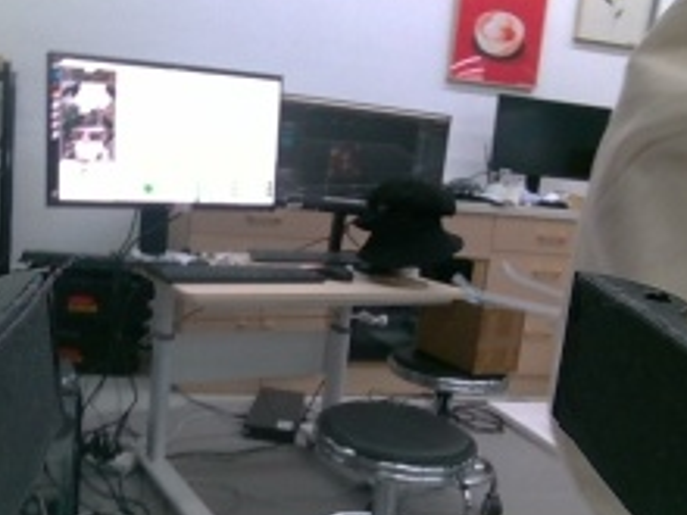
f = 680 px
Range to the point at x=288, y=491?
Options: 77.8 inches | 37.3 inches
77.8 inches
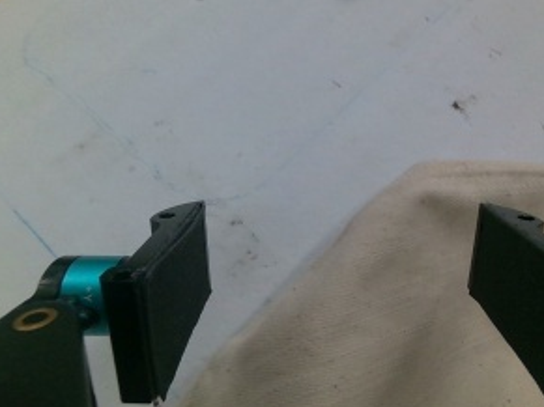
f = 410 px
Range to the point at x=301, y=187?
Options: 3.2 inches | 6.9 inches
6.9 inches
